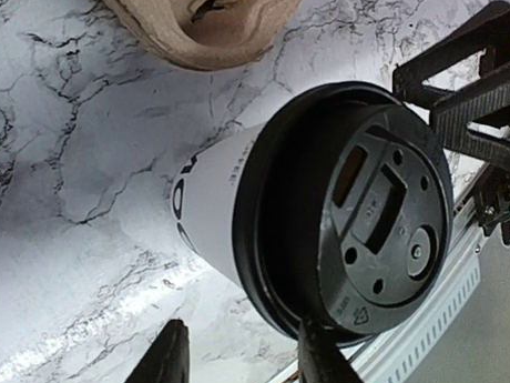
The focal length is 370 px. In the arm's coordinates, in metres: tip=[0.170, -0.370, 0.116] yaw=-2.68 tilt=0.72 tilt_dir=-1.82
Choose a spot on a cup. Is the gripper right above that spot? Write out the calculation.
Cup: at (319, 207)
Going straight down, the gripper lands at: (141, 258)
Gap right in the picture ≈ 0.018 m
Gap up in the picture ≈ 0.034 m
Picture right, in the arm's axes = (cos(yaw), sin(yaw)) = (cos(-2.68), sin(-2.68)) = (-0.895, -0.445)
Picture up, in the arm's axes = (-sin(yaw), cos(yaw)) = (0.445, -0.895)
Move = gap right × picture right + gap up × picture up = 0.018 × (-0.895, -0.445) + 0.034 × (0.445, -0.895) = (-0.001, -0.038) m
Target = tip + move = (0.170, -0.370) + (-0.001, -0.038) = (0.169, -0.408) m
Length of the move = √((-0.001)² + (-0.038)²) = 0.038 m
Lined up (within 0.02 m)? 0.038 ≥ 0.02, so no
